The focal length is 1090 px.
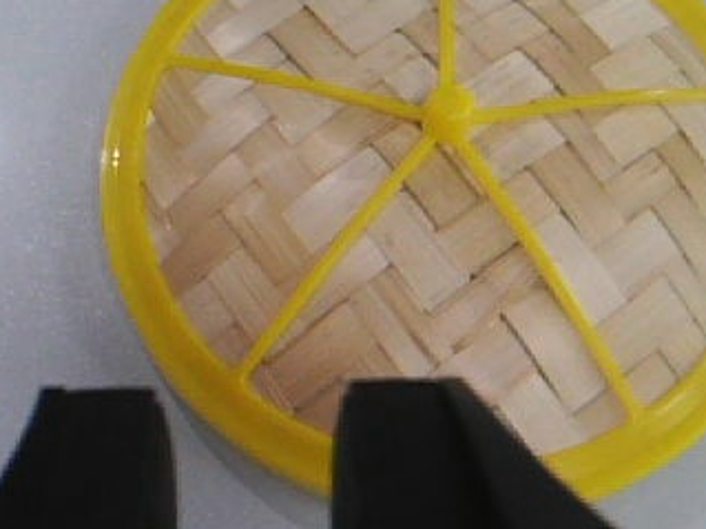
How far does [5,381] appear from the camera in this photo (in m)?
0.34

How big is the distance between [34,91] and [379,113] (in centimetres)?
13.0

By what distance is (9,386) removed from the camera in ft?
1.11

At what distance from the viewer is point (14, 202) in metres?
0.36

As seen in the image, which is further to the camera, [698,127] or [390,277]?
[698,127]

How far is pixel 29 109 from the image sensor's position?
376 mm

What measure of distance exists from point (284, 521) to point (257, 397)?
0.127 feet

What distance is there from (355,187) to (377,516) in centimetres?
23.3

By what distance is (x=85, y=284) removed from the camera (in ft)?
1.16

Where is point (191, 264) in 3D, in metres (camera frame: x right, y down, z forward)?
(-0.049, 0.000, 0.331)

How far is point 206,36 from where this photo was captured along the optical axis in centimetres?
36.3

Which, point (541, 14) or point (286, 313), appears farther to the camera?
point (541, 14)

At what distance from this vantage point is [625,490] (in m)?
0.34

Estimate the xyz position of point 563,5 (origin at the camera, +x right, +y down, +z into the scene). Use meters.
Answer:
(0.070, -0.086, 0.368)

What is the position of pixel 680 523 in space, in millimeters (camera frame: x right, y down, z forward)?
(93, 74, 337)

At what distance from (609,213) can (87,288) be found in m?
0.17

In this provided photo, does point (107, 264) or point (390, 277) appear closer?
point (390, 277)

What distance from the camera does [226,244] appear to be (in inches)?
13.01

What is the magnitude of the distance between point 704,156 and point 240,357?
158 millimetres

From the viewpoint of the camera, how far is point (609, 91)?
349 millimetres

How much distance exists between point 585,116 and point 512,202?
0.04 metres
